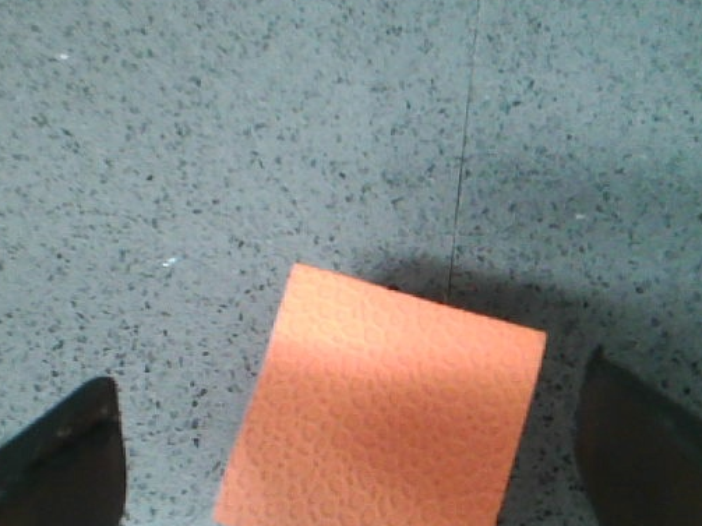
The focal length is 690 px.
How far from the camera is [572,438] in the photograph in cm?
20.6

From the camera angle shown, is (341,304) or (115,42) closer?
(341,304)

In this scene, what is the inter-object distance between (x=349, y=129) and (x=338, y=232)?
1.48 inches

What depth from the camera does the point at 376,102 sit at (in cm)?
23.9

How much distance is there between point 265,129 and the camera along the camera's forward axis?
242 mm

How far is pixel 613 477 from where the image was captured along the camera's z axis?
0.105 meters

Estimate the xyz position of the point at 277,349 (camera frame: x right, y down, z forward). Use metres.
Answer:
(-0.017, 0.020, 0.160)

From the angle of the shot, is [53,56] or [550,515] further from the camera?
[53,56]

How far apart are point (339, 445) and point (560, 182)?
0.394 feet

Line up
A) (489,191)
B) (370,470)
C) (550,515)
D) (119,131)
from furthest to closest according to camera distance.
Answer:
(119,131)
(489,191)
(550,515)
(370,470)

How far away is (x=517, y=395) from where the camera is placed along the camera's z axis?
0.496 feet

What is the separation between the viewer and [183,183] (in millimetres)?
240

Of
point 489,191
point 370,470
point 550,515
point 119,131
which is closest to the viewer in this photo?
point 370,470

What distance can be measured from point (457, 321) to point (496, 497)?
0.037 m

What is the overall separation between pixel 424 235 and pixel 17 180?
149 millimetres

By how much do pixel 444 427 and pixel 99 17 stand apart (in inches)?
8.16

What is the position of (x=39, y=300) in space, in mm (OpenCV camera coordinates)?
(-107, 13, 236)

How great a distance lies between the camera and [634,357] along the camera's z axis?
20.9 cm

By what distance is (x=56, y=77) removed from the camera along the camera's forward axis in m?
0.257

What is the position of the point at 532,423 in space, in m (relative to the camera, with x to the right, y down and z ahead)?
(0.054, 0.047, 0.208)

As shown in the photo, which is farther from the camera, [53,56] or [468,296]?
[53,56]

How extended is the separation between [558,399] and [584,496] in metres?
0.027

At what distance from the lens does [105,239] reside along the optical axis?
0.784 feet
